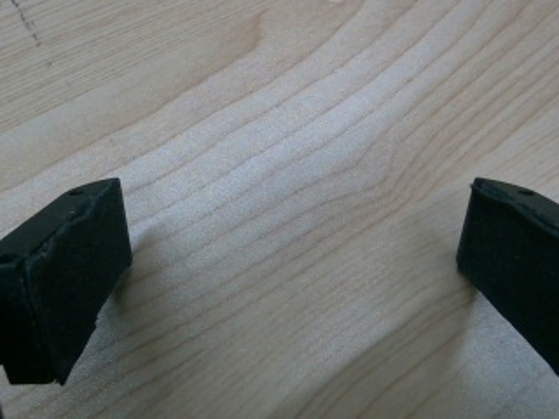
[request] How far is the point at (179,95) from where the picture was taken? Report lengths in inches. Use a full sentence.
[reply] Measured from the camera, the point at (179,95) is 4.7 in away.
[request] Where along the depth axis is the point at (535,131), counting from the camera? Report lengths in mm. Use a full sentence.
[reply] The distance between the lens and the point at (535,131) is 119 mm.
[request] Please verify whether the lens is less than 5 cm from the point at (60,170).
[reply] no
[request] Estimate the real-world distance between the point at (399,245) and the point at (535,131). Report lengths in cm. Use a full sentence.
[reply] The straight-line distance between the point at (399,245) and the point at (535,131) is 6.0 cm.
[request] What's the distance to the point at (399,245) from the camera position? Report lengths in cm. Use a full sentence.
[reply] The camera is separated from the point at (399,245) by 10.2 cm.
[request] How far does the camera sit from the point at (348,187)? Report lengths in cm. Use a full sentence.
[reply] In camera coordinates, the point at (348,187) has a depth of 10.9 cm.
